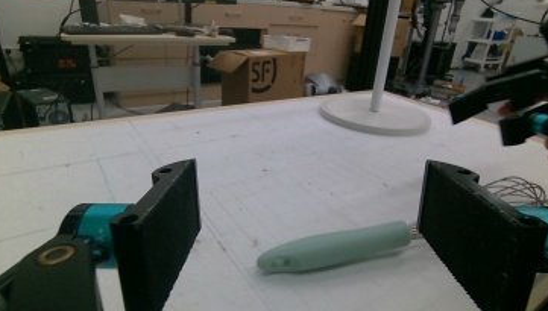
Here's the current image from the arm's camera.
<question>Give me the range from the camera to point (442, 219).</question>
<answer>roughly 0.092 m</answer>
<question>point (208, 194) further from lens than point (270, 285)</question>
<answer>yes</answer>
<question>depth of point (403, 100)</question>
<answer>roughly 0.797 m</answer>
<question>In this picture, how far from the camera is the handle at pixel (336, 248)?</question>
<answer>roughly 0.248 m</answer>
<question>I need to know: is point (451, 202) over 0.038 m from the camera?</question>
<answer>yes</answer>
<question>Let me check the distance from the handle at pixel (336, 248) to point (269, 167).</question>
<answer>roughly 0.179 m</answer>
